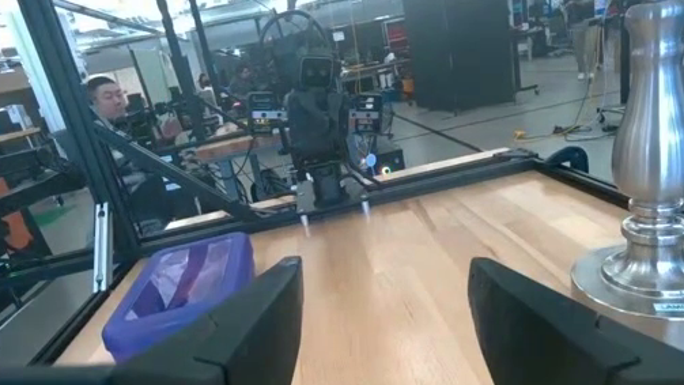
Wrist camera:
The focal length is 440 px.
**Please identify which of point (683,336) and point (397,61) is nearest the camera.**
point (683,336)

**Which is the more faraway one, point (110,61) or point (113,259)?**
point (110,61)

**Could you check if point (460,95) is closer to the camera than 7.9 meters?**
Yes.

**How far does point (132,261) lie from the point of view of this shot (m)?**
0.74

**distance camera point (476,56)
Answer in m.**
4.79

**Could you work out the distance between point (397,61) and point (460,95) (m)?**
0.79

**Quick check: how far is point (683,336) from point (110,61) (m)?**
4.25

**How far is point (113,259) located from point (132,261) (m)?**
0.03

